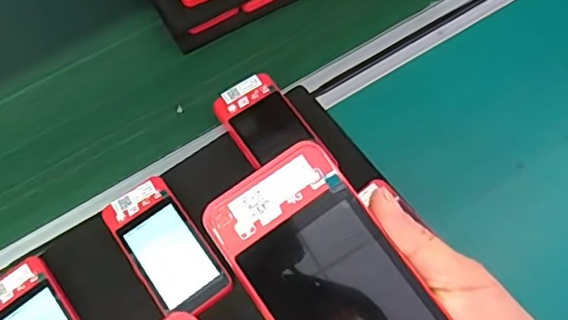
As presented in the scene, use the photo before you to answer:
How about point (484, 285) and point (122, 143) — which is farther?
point (122, 143)

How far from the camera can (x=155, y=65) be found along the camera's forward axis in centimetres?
63.3

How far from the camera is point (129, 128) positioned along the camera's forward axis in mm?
565

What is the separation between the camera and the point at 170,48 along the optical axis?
631mm

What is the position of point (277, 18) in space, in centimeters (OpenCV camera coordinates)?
(-0.8, -15.8, 63.6)

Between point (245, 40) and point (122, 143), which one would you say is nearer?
point (122, 143)

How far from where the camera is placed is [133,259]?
48.4 centimetres

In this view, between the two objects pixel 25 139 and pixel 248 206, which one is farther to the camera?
pixel 25 139

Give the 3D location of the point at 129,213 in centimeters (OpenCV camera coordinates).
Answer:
(-13.5, 4.7, 49.2)

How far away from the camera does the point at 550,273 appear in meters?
1.29

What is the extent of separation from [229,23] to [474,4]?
0.26 metres

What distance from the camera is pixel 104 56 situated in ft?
2.02

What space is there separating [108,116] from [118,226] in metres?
0.18

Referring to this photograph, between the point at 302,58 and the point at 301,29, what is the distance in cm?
3.2

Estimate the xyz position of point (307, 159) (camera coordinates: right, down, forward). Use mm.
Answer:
(10, -1, 256)

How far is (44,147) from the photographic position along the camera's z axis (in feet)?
1.95

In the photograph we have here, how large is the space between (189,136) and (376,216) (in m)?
0.34

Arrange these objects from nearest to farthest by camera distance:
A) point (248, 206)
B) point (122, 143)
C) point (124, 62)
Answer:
1. point (248, 206)
2. point (122, 143)
3. point (124, 62)

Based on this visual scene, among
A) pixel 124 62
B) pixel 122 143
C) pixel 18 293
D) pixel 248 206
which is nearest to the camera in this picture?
pixel 248 206

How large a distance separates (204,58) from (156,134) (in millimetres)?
120

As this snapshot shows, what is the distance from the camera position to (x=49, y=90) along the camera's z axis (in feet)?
1.95

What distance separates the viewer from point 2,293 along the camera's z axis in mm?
459
